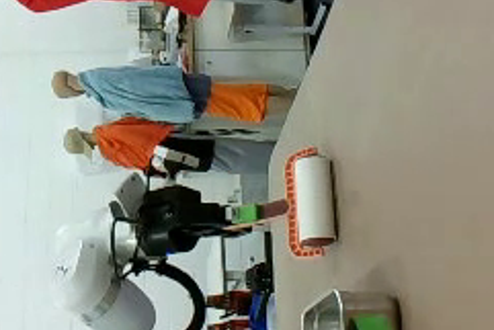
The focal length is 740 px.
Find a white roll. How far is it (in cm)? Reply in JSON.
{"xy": [316, 201], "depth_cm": 85.5}
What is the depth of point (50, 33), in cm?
537.3
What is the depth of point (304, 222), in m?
0.856
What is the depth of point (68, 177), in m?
5.318
